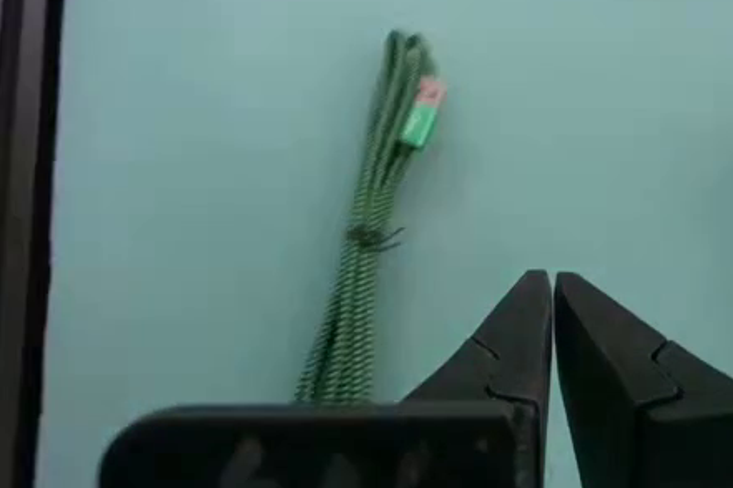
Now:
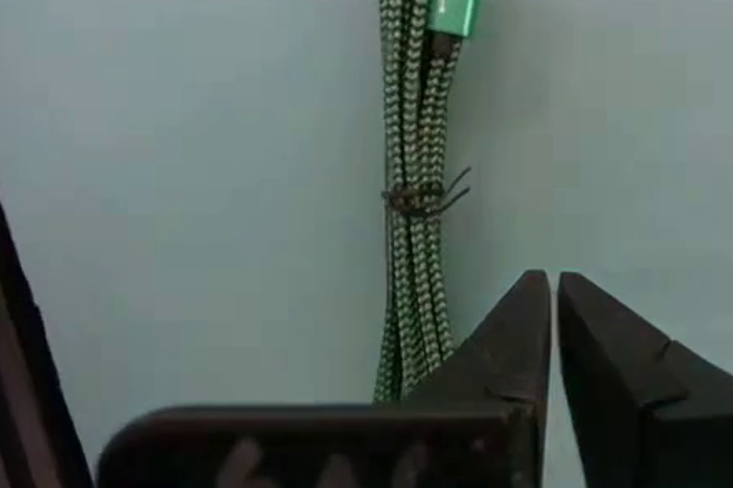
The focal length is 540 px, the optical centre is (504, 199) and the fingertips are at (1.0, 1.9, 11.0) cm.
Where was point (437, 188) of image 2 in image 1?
[385, 233]
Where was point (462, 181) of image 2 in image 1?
[401, 235]
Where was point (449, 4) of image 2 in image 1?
[412, 128]
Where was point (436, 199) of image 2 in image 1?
[383, 239]
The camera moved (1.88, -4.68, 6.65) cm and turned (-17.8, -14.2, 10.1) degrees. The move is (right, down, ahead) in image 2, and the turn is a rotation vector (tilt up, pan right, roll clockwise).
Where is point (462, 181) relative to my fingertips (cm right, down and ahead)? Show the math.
Match in image 1: (401, 235)
Lens distortion: small
Corrected for the turn = (401, 235) rotated by (17.8, 14.2, -10.1) degrees = (529, 71)
Shift in y = 71 - 181 = -110 px
Pixels from centre = 71 - 199 = -128 px
Depth = (focal length × move down - pixels from centre × move ahead) / shift = (540 × (-4.68) - (-128) × 6.65) / (-110) = (-2527.2 - (-851.2)) / (-110) = -1676 / (-110) = 15.2 cm
Right of the camera = (x - centre x) × depth / focal length = (462 - 504) × 15.2 / 540 = -1.2 cm
Down from the camera = (y - centre y) × depth / focal length = (181 - 199) × 15.2 / 540 = -0.5 cm
From the fingertips = (right, down, depth) - fingertips = (-1.2, -0.5, 15.2) - (1.0, 1.9, 11.0) = (-2.2, -2.4, 4.2) cm
If I closed now, would that point be between the fingertips? no
